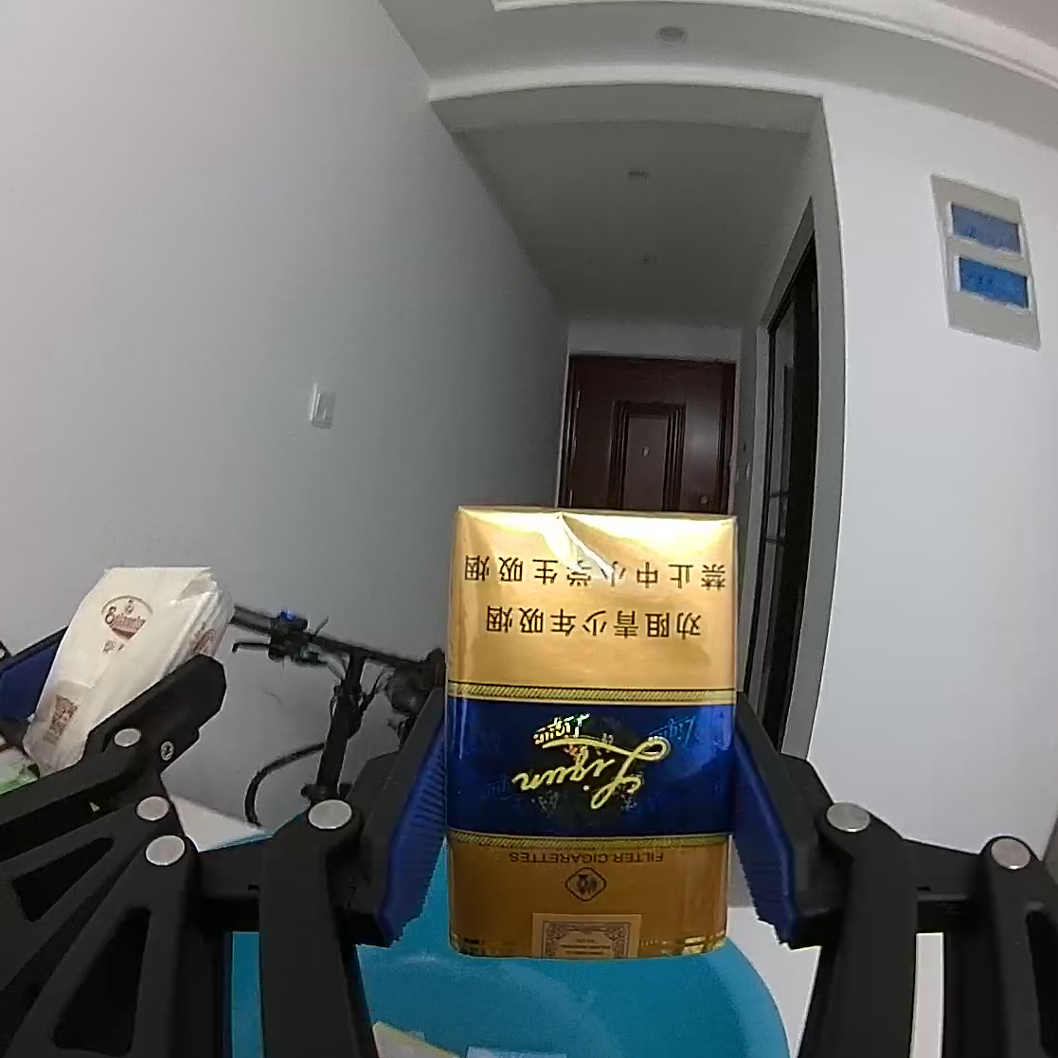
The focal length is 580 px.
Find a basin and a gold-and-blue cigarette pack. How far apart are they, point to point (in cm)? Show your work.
Basin: at (679, 1037), depth: about 22.8 cm
Gold-and-blue cigarette pack: at (592, 726), depth: about 9.4 cm
Difference across the image: about 23.4 cm
Depth difference = 22.8 - 9.4 = 13.4 cm
Straight-line distance = sqrt(difference across the image^2 + depth difference^2) = sqrt(23.4^2 + 13.4^2) = 27.0 cm
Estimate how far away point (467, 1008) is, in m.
0.286
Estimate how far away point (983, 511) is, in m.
1.277
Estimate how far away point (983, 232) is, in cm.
119.7
